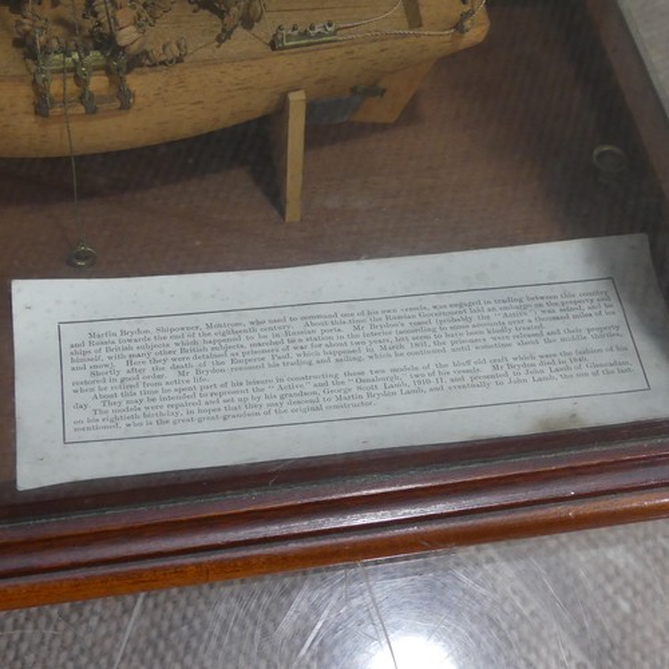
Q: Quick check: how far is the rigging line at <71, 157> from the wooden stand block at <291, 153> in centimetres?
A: It comes to 8.2 centimetres.
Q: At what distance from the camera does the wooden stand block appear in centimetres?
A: The depth is 62.5 centimetres.
